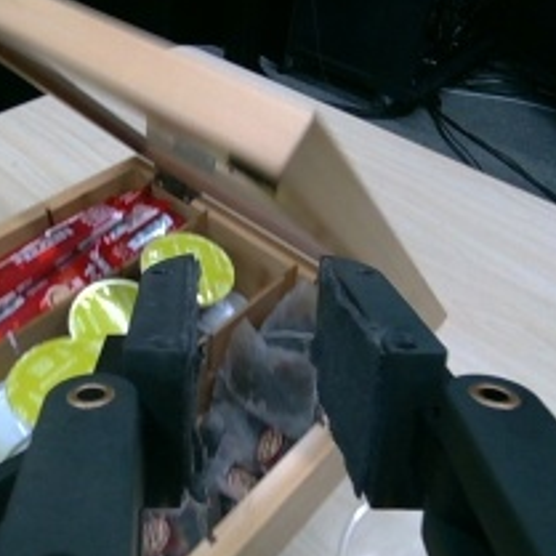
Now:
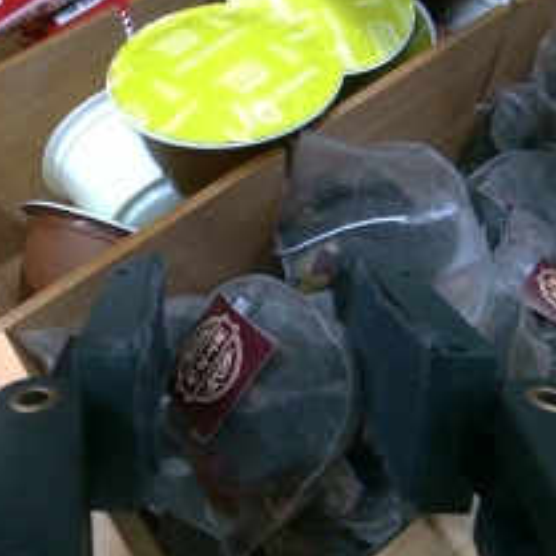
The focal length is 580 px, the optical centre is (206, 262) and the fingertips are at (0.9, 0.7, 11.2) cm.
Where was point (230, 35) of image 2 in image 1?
[69, 362]
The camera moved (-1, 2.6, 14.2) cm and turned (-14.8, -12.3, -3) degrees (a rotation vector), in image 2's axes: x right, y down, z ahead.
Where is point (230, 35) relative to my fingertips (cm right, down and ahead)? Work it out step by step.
Same point in image 1: (69, 362)
Lens distortion: small
Corrected for the turn = (69, 362) rotated by (14.8, 12.3, 3) degrees = (196, 206)
Parallax in y = 206 - 35 = 171 px
Pixels from centre = 206 - 262 = -56 px
Depth = (focal length · move down - pixels from centre · move ahead) / parallax = (580 · 2.6 - (-56) · 14.2) / 171 = (1508 - (-795.2)) / 171 = 2303.2 / 171 = 13.5 cm
Right of the camera = (x - centre x) · depth / focal length = (230 - 206) · 13.5 / 580 = 0.6 cm
Down from the camera = (y - centre y) · depth / focal length = (35 - 262) · 13.5 / 580 = -5.3 cm
Offset = (right, down, depth) - fingertips = (0.6, -5.3, 13.5) - (0.9, 0.7, 11.2) = (-0.3, -6.0, 2.3) cm
Between the fingers? no
